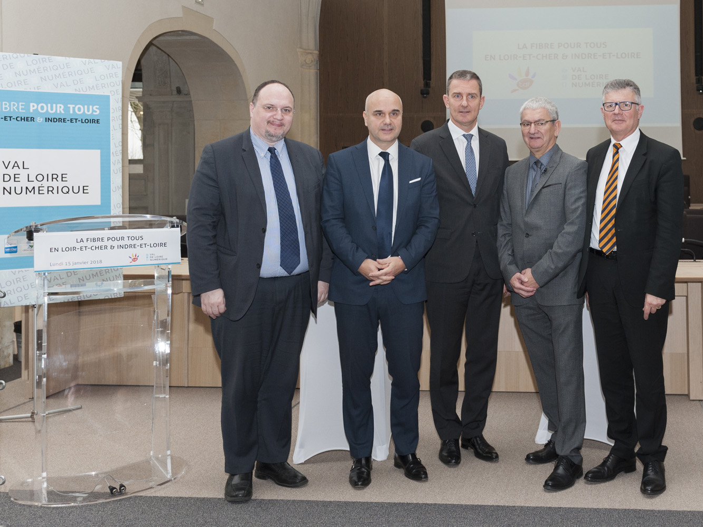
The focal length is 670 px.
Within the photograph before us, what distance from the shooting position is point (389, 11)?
1156cm

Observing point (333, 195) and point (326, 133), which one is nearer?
point (333, 195)

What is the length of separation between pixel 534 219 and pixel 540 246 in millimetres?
124

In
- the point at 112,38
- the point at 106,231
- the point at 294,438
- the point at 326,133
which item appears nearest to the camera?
the point at 106,231

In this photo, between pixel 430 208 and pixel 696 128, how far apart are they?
10.0 meters

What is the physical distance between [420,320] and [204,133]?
23.4 ft

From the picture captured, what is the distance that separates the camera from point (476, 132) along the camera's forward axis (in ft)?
10.6

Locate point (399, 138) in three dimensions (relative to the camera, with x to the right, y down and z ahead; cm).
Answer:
(81, -211, 1130)

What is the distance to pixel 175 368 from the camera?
4.70 metres

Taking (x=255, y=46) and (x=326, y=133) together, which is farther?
(x=326, y=133)

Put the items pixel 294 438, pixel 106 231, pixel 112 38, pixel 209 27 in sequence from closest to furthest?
pixel 106 231
pixel 294 438
pixel 112 38
pixel 209 27

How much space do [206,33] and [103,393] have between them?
625 cm

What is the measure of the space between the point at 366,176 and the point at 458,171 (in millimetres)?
481

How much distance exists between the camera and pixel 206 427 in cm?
386

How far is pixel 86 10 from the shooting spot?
19.9 feet

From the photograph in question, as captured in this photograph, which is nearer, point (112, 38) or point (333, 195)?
point (333, 195)

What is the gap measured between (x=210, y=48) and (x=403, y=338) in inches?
262

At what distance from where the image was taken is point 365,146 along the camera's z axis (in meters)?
3.03

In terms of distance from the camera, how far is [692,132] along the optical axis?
36.9ft

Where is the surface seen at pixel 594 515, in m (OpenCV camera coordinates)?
(0.96, 0.99, 2.64)

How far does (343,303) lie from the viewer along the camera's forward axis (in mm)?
2996

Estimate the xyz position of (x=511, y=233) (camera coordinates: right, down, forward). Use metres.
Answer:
(0.75, -0.14, 3.16)

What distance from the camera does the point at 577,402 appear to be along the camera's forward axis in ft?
9.97
